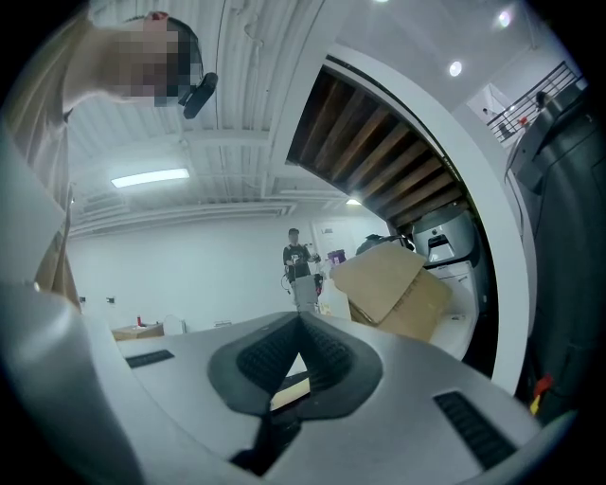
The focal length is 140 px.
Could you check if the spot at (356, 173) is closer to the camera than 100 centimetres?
nope
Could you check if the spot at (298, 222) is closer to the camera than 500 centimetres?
yep
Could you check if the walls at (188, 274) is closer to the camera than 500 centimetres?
yep
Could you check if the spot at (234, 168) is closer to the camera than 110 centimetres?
nope
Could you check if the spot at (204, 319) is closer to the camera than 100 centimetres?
nope
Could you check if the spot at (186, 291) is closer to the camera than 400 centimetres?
yep
